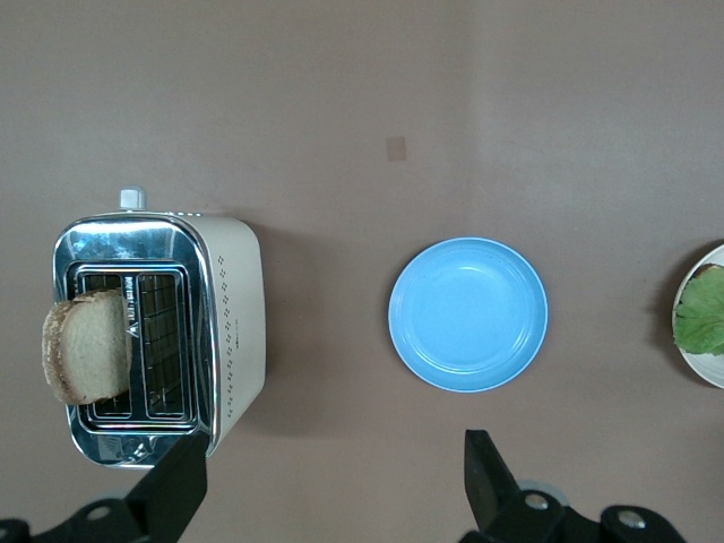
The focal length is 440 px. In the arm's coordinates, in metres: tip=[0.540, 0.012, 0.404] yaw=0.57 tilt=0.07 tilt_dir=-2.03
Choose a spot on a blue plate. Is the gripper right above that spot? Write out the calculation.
Blue plate: pixel (468, 306)
Going straight down, the gripper lands at: (378, 284)
Gap right in the image ≈ 0.116 m
Gap up in the image ≈ -0.028 m
Image right, in the arm's axes = (cos(yaw), sin(yaw)) = (cos(0.57), sin(0.57)) = (0.842, 0.540)
Image up, in the arm's axes = (-sin(yaw), cos(yaw)) = (-0.540, 0.842)
Move = gap right × image right + gap up × image up = 0.116 × (0.842, 0.540) + (-0.028) × (-0.540, 0.842) = (0.113, 0.039) m
New position = tip + move = (0.540, 0.012) + (0.113, 0.039) = (0.653, 0.051) m
Distance to move = √(0.113² + 0.039²) = 0.120 m
Lined up (within 0.02 m)? 0.120 ≥ 0.02, so no
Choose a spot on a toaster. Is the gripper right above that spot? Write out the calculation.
Toaster: pixel (184, 270)
Going straight down, the gripper lands at: (378, 284)
Gap right in the image ≈ -0.169 m
Gap up in the image ≈ 0.041 m
Image right, in the arm's axes = (cos(yaw), sin(yaw)) = (cos(0.57), sin(0.57)) = (0.842, 0.540)
Image up, in the arm's axes = (-sin(yaw), cos(yaw)) = (-0.540, 0.842)
Move = gap right × image right + gap up × image up = -0.169 × (0.842, 0.540) + 0.041 × (-0.540, 0.842) = (-0.164, -0.057) m
New position = tip + move = (0.540, 0.012) + (-0.164, -0.057) = (0.376, -0.045) m
Distance to move = √((-0.164)² + (-0.057)²) = 0.174 m
Lined up (within 0.02 m)? 0.174 ≥ 0.02, so no
